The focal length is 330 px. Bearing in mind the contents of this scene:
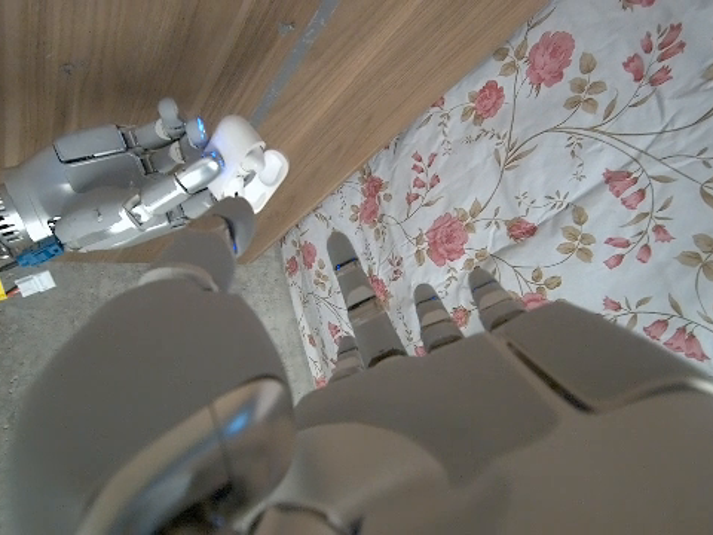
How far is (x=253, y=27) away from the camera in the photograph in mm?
371

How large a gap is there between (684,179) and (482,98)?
0.28m

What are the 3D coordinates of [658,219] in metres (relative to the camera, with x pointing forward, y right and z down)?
(0.408, 0.359, -0.052)

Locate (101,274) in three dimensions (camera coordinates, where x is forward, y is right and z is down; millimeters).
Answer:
(712, -569, 14)

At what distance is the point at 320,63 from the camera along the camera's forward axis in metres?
0.44

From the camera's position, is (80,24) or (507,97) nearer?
(80,24)

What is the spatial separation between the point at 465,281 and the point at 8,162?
687mm

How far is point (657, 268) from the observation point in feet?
1.35

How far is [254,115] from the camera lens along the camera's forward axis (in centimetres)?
48.4

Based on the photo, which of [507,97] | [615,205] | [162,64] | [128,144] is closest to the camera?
[128,144]

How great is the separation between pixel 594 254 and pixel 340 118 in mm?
414

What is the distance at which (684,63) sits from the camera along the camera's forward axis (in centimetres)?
38.3

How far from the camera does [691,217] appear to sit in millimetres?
388

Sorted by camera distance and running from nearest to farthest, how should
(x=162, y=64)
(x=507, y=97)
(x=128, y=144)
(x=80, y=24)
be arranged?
(x=128, y=144) → (x=80, y=24) → (x=162, y=64) → (x=507, y=97)

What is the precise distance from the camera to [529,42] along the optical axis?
0.49 meters

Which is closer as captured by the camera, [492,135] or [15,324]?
[492,135]

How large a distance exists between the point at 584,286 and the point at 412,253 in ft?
0.92

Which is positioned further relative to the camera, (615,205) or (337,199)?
(337,199)

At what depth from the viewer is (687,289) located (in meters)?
0.39

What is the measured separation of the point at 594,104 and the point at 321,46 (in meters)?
0.36

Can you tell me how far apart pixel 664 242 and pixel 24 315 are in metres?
1.03

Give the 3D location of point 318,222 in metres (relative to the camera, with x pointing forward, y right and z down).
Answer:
(0.817, -0.096, -0.103)

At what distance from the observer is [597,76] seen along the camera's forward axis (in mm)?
439
